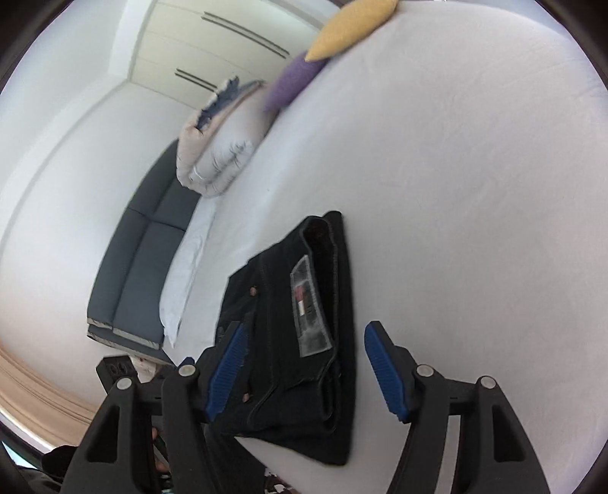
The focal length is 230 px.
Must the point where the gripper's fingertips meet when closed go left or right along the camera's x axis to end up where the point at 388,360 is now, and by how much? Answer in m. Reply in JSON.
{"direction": "right", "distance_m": 0.030}

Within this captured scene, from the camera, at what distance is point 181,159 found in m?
1.190

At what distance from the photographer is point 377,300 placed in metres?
0.166

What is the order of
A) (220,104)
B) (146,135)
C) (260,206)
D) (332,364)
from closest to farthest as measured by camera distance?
(332,364)
(260,206)
(220,104)
(146,135)

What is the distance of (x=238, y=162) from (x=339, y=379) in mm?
1261

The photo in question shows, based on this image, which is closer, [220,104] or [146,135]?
[220,104]

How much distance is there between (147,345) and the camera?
1.246 meters

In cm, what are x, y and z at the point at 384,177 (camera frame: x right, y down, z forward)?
(7.7, -8.5, 20.6)

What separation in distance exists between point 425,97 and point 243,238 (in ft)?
1.619

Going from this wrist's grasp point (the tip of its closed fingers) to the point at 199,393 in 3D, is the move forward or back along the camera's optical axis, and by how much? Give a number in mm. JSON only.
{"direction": "back", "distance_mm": 65}

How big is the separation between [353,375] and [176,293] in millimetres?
1353

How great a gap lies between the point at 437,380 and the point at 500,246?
0.089 metres

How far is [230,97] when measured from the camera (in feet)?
3.652

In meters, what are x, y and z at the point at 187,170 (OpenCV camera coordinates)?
(-0.760, -0.613, 1.296)

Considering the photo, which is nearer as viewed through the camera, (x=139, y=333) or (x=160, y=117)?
(x=139, y=333)

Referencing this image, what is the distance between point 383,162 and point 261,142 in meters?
1.038

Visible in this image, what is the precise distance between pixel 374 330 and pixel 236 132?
4.011 ft

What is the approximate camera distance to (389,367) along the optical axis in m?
0.076

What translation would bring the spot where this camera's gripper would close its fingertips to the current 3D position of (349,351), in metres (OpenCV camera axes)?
(0.032, 0.028, 0.034)

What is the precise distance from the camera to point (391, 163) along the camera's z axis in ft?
0.670

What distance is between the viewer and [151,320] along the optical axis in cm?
137.7

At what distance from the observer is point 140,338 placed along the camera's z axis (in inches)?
49.42

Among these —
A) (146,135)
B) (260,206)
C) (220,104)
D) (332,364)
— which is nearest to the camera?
(332,364)

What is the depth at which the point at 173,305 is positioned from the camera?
1203 mm

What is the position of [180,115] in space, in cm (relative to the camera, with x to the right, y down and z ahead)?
(-172.0, -206.9, 240.1)

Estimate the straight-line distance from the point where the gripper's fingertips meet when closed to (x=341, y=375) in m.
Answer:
0.056

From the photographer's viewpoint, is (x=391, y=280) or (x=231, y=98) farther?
(x=231, y=98)
